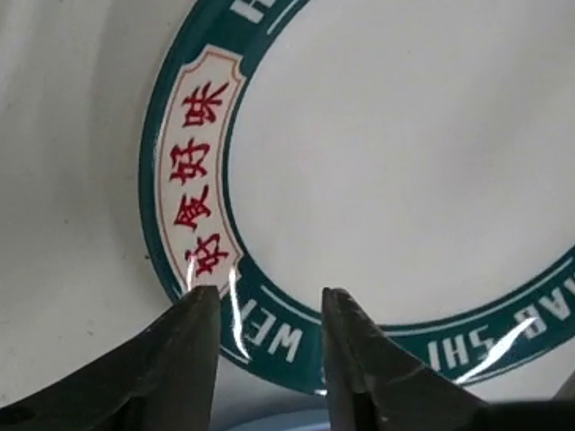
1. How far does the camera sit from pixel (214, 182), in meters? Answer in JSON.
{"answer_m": 0.200}
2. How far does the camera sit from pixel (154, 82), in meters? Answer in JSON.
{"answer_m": 0.182}
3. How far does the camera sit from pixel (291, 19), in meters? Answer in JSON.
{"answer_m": 0.184}
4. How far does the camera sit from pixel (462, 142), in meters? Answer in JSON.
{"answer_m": 0.226}
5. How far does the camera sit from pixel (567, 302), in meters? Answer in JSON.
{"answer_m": 0.271}
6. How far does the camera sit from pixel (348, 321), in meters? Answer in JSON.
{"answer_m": 0.116}
